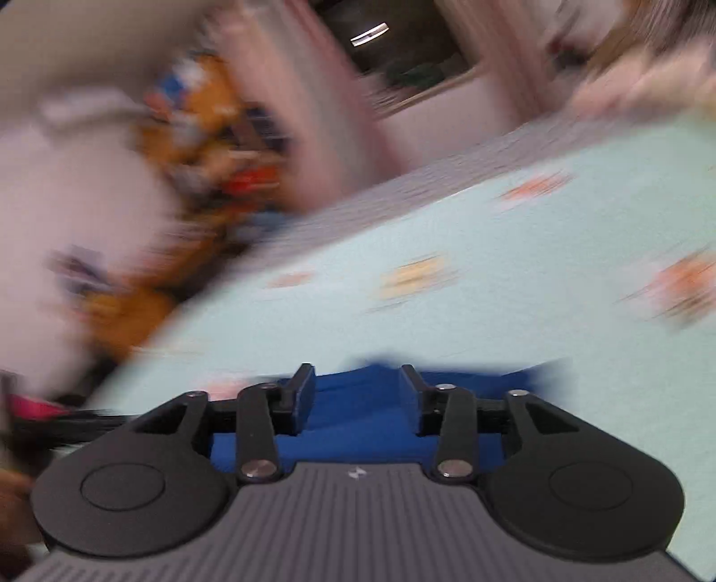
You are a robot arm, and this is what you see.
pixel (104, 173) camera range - 1.80 m
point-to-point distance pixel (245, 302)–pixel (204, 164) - 1.94 m
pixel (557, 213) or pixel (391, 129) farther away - pixel (391, 129)
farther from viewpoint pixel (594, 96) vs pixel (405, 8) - pixel (405, 8)
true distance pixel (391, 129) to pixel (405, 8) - 1.33 m
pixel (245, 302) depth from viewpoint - 0.84 m
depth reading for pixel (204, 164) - 2.24 m
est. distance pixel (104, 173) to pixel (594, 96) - 2.94 m
